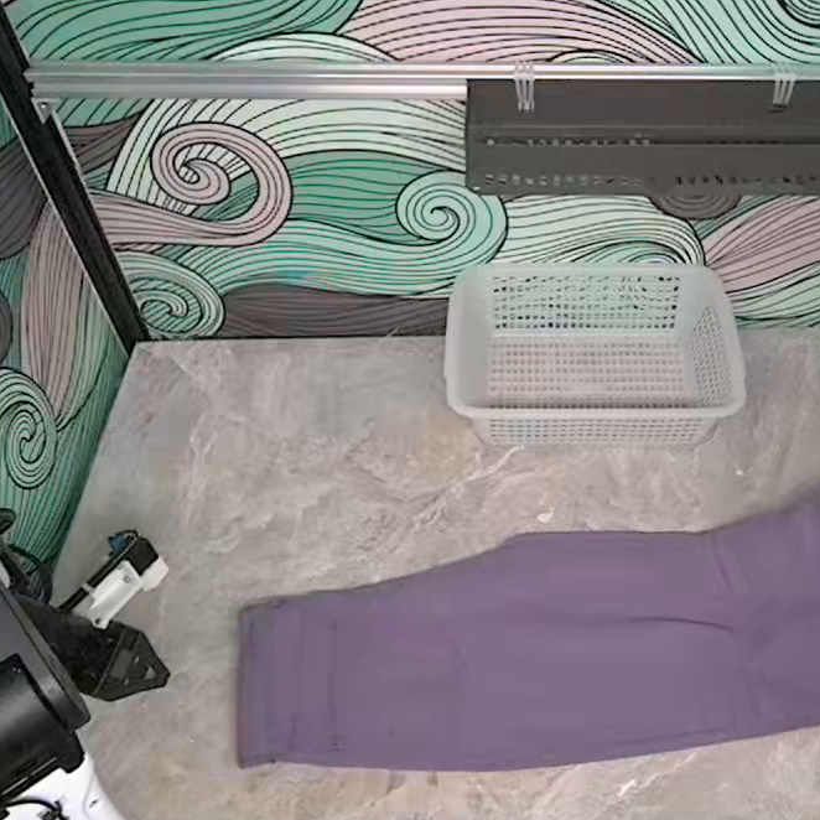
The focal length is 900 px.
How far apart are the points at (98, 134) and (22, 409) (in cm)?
32.7
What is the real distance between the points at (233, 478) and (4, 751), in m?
0.607
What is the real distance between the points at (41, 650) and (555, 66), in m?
0.755
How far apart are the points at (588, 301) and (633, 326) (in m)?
0.069
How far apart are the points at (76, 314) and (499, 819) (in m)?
0.794
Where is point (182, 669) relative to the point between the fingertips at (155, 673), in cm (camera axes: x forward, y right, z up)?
2.1, 2.0, -0.2
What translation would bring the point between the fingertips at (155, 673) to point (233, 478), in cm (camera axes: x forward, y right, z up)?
18.5, 1.9, 18.3
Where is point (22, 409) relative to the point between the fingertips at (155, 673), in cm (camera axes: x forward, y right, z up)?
10.6, -19.3, 26.7
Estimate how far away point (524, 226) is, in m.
1.137
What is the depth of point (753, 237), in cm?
116.4
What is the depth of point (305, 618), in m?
0.952
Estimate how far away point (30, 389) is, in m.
1.028
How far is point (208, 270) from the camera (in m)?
1.193
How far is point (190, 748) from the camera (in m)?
0.891
